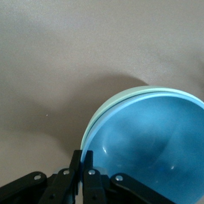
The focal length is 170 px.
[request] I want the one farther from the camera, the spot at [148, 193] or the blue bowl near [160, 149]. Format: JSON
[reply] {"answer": "blue bowl near [160, 149]"}
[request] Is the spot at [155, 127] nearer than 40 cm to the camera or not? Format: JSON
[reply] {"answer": true}
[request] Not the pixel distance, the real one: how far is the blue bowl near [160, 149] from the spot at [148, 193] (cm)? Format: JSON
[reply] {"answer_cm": 11}
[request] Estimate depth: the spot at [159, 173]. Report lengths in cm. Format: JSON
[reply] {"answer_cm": 19}
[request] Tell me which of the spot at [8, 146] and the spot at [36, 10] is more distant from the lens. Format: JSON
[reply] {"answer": "spot at [8, 146]"}
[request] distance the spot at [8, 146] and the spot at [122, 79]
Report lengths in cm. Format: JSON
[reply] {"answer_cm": 17}
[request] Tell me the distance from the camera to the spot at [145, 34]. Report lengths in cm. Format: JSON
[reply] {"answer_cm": 19}
